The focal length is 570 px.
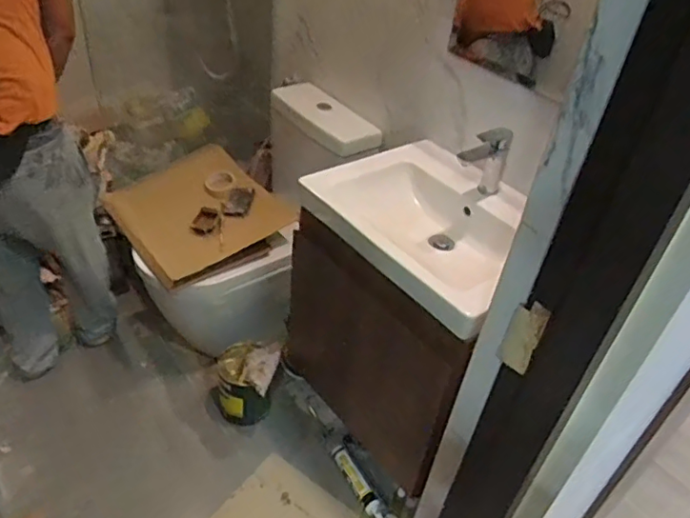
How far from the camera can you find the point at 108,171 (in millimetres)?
1934

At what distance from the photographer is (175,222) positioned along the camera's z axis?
1633 mm

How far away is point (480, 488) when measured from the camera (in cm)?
96.0

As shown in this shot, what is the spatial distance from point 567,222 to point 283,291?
42.85 inches

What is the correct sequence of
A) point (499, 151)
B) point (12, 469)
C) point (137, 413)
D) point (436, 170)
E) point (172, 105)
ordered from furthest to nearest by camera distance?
point (172, 105) → point (137, 413) → point (12, 469) → point (436, 170) → point (499, 151)

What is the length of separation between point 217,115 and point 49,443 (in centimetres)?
144.3

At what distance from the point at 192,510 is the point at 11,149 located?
3.160ft

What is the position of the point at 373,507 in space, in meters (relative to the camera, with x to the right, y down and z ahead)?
(0.074, 0.655, 1.496)

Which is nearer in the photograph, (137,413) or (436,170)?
(436,170)

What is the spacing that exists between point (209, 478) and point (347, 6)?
1360mm

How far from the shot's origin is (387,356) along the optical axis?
127.1 cm

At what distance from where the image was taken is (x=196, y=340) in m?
1.699

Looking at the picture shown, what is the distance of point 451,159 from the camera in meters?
1.333

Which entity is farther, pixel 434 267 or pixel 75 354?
pixel 75 354

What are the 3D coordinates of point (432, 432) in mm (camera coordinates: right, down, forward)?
(189, 376, 1227)

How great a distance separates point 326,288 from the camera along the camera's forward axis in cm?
136.9

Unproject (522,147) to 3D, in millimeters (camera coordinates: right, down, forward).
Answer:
(397, -250, 1266)

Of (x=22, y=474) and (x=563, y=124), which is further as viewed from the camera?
(x=22, y=474)

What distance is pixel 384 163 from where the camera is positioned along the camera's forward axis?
4.428 ft

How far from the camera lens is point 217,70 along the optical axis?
228.4cm

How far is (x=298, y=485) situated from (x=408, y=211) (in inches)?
31.78

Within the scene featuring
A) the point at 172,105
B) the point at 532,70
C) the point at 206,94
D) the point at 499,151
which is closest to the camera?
the point at 499,151

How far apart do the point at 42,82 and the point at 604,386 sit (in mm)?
1233
